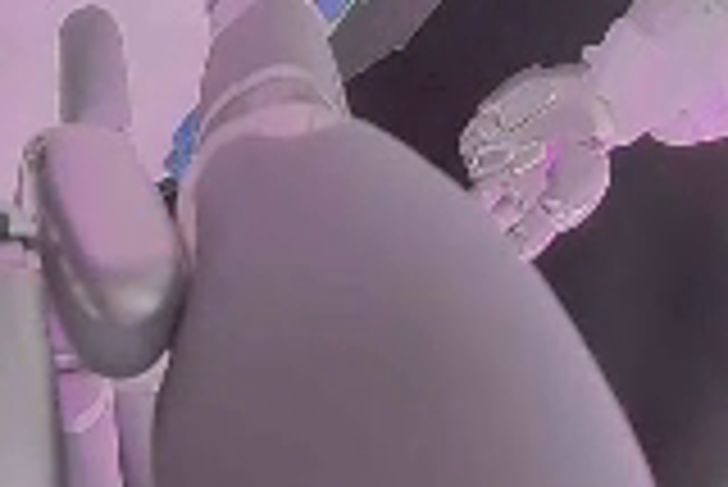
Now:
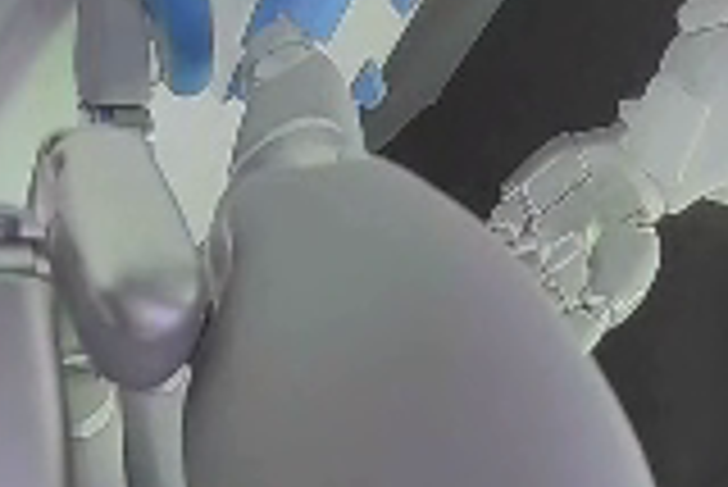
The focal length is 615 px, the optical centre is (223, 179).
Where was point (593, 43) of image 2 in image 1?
out of view
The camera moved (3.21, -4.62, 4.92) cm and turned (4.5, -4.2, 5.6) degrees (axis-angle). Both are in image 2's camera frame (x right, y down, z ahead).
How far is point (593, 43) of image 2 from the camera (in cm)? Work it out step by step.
Match in image 1: out of view, so can't triangulate
Estimated depth ≈ 64.2 cm
